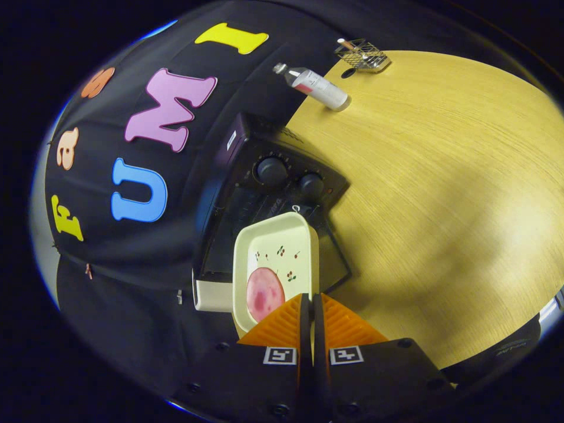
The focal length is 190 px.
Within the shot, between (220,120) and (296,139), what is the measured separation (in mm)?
467

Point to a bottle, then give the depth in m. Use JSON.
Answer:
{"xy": [316, 87], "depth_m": 0.316}

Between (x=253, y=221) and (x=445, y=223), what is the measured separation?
26.4 cm

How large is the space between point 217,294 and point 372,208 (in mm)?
554

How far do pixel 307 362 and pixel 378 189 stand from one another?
0.268 m

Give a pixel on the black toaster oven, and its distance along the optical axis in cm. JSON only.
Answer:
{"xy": [280, 176], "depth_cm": 23.6}

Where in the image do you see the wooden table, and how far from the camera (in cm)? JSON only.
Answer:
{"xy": [445, 206], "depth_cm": 16.2}

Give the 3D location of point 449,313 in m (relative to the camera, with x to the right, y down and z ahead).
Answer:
(0.177, 0.128, 0.118)

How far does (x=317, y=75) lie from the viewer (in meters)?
0.302

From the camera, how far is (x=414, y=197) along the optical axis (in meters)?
0.205

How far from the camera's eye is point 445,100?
0.159 m

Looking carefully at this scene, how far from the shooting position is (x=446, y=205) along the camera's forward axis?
0.162 meters

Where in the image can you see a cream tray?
(280,246)

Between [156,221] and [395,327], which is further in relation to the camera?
[156,221]

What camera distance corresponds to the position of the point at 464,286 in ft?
0.383

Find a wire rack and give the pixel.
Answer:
(364, 55)

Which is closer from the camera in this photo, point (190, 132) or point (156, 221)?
point (190, 132)

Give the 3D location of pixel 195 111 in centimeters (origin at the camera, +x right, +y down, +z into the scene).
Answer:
(-33.9, -42.4, 57.5)

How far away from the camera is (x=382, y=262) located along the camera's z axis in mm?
225

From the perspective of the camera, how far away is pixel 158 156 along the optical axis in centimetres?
63.3

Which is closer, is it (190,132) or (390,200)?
(390,200)

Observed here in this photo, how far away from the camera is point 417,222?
0.636ft
